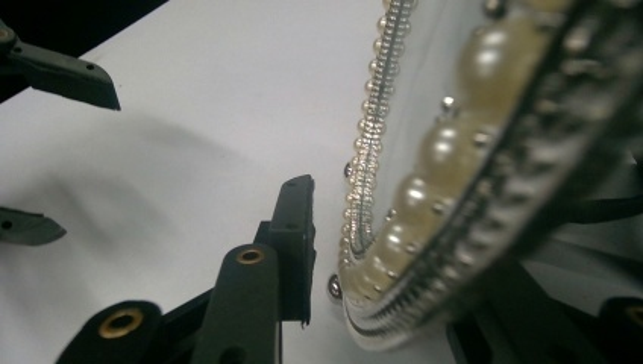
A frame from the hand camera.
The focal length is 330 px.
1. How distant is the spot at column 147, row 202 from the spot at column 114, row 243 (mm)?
I get 27 mm.
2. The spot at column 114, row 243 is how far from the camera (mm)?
Roughly 176 mm.
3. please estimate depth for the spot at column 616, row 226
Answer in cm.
11.6 cm or so.
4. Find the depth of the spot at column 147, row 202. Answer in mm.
I'd say 190 mm.
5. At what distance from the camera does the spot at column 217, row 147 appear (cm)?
I'd estimate 20.6 cm.
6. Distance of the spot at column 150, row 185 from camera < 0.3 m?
yes
